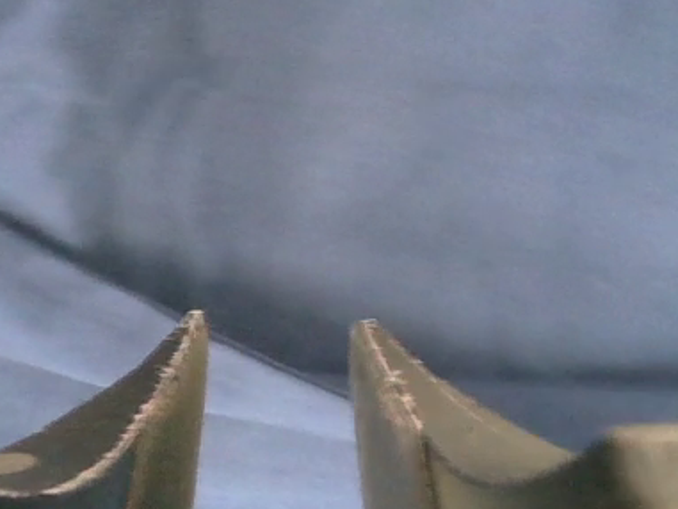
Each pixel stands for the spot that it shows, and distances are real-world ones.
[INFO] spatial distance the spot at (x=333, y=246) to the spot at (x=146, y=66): 77mm
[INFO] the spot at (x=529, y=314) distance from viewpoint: 222mm
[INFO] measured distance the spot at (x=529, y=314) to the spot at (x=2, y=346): 171mm
